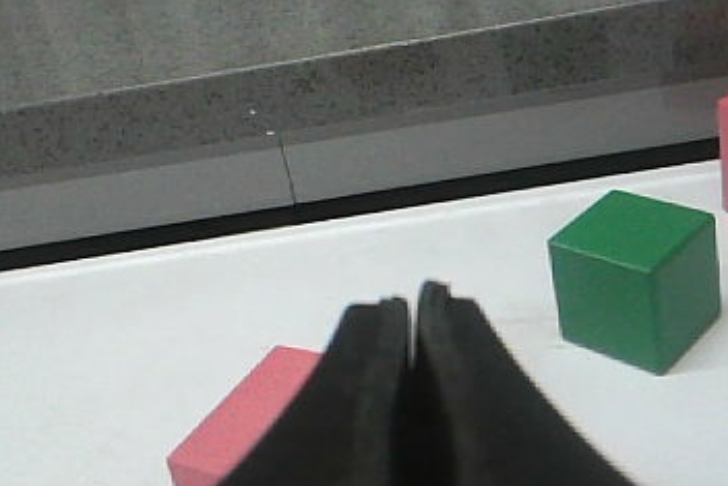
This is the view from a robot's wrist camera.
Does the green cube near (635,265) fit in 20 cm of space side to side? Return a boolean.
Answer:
True
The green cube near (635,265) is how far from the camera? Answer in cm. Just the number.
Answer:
38.7
